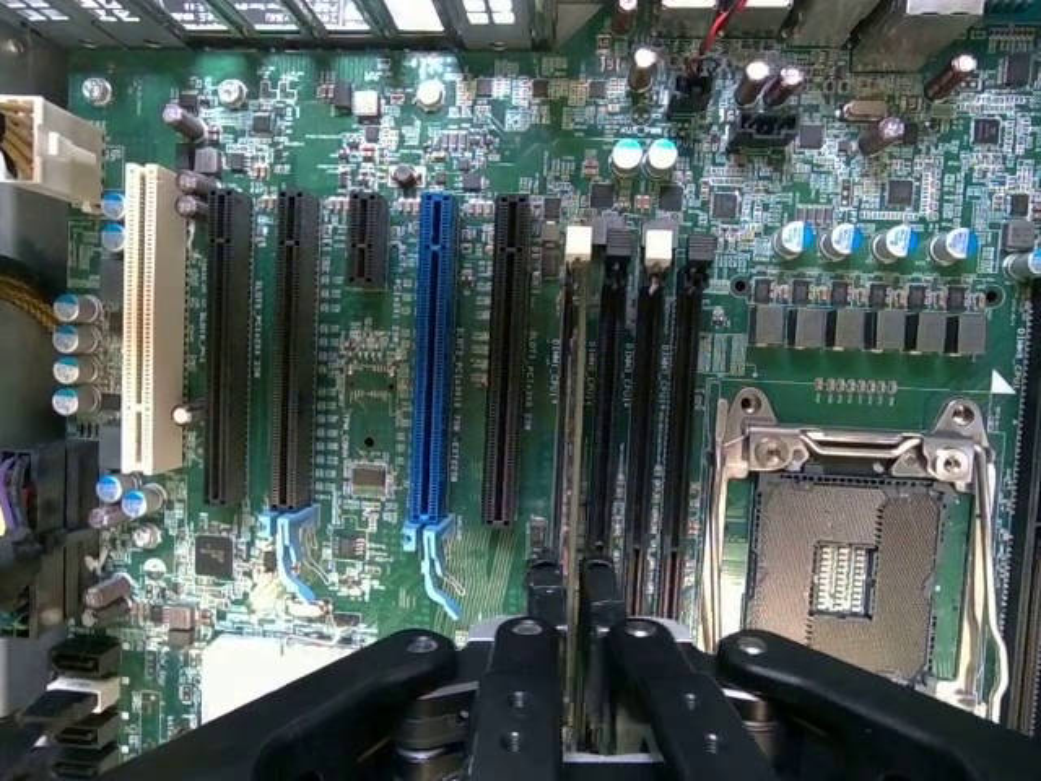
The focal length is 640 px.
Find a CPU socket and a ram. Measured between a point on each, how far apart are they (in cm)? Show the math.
CPU socket: at (840, 570), depth ≈ 17.5 cm
Ram: at (571, 423), depth ≈ 17.9 cm
Gap in the image plane ≈ 8.4 cm
Depth gap = 17.9 - 17.5 = 0.4 cm
Distance = √(gap in the image plane² + depth gap²) = √(8.4² + 0.4²) = 8.4 cm
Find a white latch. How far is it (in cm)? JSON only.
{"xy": [578, 246], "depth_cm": 16.2}
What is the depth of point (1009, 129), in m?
0.168
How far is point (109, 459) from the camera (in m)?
0.189
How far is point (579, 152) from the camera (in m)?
0.178
